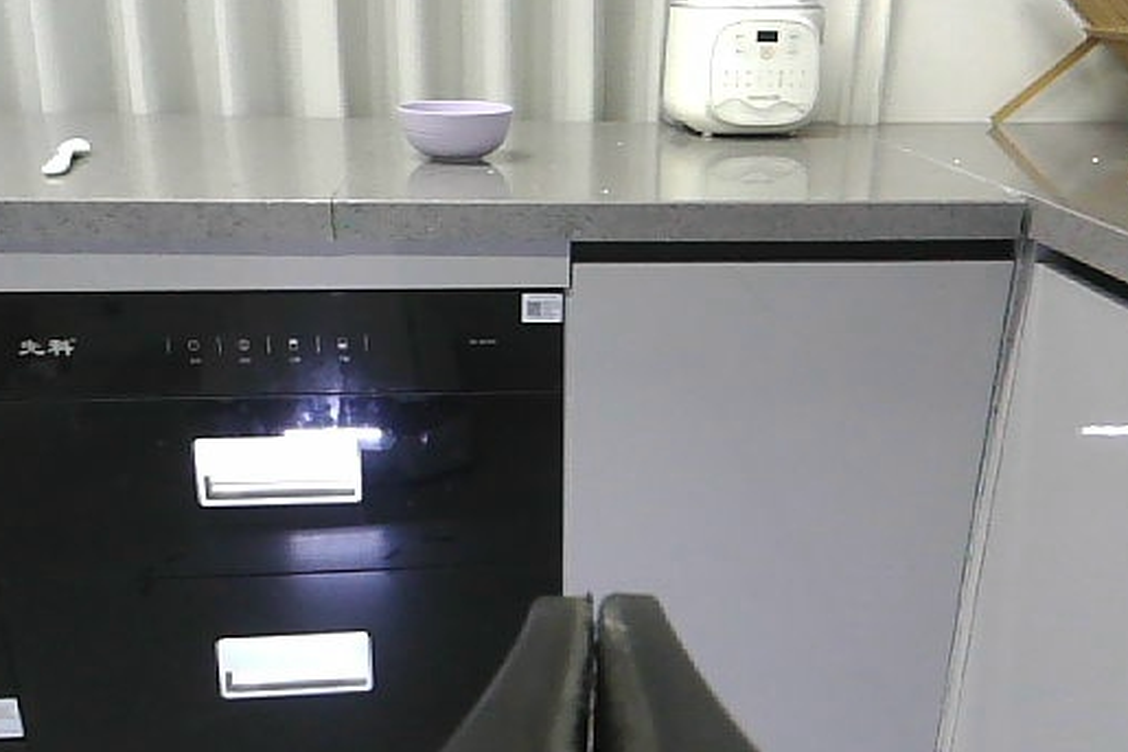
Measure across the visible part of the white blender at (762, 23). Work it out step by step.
Physical size ≈ 20.5 cm
Edge pixels: (669, 23), (822, 23)
Size in the image = 822 − 669 = 153 px
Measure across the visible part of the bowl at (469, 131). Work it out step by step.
Physical size ≈ 11.5 cm
Edge pixels: (404, 131), (507, 131)
Size in the image = 507 − 404 = 103 px
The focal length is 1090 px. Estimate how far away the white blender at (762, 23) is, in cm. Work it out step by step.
Distance from the camera = focal length × physical size ÷ size in the image = 1090 × 20.5 ÷ 153 = 146.0 cm
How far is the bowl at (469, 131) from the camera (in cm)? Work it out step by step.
Distance from the camera = focal length × physical size ÷ size in the image = 1090 × 11.5 ÷ 103 = 121.7 cm
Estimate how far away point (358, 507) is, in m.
1.135
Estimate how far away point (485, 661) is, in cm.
122.4
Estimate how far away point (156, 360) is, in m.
1.052
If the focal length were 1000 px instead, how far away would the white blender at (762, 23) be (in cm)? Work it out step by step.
Distance from the camera = focal length × physical size ÷ size in the image = 1000 × 20.5 ÷ 153 = 134.0 cm
